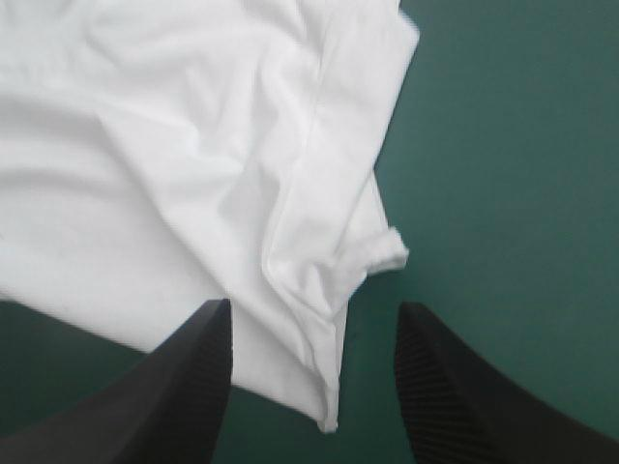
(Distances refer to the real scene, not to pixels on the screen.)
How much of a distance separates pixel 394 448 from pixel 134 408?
0.873 feet

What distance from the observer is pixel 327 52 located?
0.308 meters

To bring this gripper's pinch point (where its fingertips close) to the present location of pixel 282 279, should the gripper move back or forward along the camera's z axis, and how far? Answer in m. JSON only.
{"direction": "forward", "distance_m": 0.180}

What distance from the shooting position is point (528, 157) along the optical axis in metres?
0.295

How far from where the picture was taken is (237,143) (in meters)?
0.318

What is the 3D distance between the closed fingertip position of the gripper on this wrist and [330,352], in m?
0.185

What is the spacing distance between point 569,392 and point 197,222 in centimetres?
24.9

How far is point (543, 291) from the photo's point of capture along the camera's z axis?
28.9 cm

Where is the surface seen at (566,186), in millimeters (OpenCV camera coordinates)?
(155, -14, 290)

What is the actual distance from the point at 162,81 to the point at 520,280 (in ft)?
0.871

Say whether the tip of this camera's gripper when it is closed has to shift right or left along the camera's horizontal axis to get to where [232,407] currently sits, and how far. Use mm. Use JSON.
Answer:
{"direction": "left", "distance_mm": 51}

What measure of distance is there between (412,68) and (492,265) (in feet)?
0.440

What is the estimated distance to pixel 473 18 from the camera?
0.302 m

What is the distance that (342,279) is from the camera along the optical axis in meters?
0.296

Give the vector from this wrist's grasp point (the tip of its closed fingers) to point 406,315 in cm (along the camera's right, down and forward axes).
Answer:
(2.1, -0.8, -1.3)

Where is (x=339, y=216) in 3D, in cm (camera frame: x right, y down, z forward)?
(2.0, 0.4, 30.8)

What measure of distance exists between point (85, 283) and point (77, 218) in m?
0.045

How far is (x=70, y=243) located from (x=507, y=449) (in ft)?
1.091

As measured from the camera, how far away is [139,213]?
0.329 metres

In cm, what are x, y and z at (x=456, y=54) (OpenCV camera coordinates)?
(9.3, -9.8, 30.4)

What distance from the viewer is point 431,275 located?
301 millimetres

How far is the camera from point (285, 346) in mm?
301
